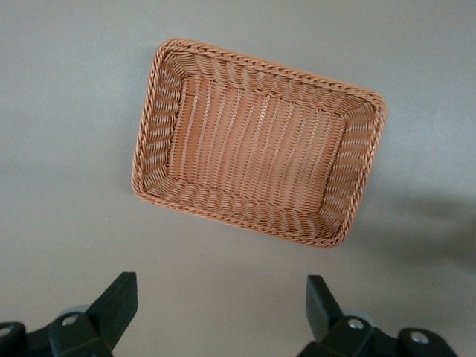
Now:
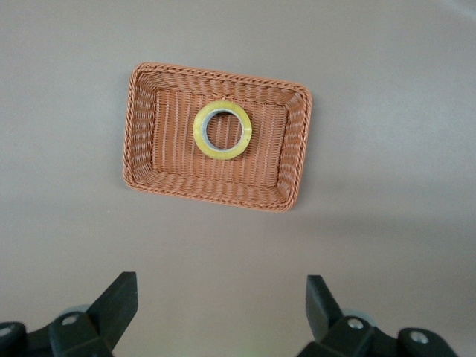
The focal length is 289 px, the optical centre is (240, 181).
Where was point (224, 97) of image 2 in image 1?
[269, 96]
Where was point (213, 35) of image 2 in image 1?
[265, 13]
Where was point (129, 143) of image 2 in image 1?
[144, 141]
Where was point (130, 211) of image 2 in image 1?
[134, 223]
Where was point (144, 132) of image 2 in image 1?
[163, 128]
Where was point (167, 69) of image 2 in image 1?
[205, 51]
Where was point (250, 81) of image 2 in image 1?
[311, 80]
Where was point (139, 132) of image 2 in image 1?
[157, 127]
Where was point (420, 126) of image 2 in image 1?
out of view
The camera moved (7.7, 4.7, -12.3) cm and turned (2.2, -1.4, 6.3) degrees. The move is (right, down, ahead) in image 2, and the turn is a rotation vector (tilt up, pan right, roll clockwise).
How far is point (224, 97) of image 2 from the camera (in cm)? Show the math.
Same point in image 1: (269, 96)
Lens distortion: small
Corrected for the turn = (269, 96) rotated by (-2.2, 1.4, -6.3) degrees = (267, 105)
Parallax in x = 267 - 224 = 43 px
Pixels from centre = 267 - 240 = 27 px
Depth = (focal length * move right - pixels from centre * move ahead) / parallax = (289 * 7.7 - 27 * (-12.3)) / 43 = (2225.3 - (-332.1)) / 43 = 2557.4 / 43 = 59.5 cm
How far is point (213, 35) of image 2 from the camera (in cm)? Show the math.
Same point in image 1: (265, 13)
Lens distortion: small
Corrected for the turn = (265, 13) rotated by (-2.2, 1.4, -6.3) degrees = (254, 25)
Parallax in x = 254 - 213 = 41 px
Pixels from centre = 254 - 240 = 14 px
Depth = (focal length * move right - pixels from centre * move ahead) / parallax = (289 * 7.7 - 14 * (-12.3)) / 41 = (2225.3 - (-172.2)) / 41 = 2397.5 / 41 = 58.5 cm
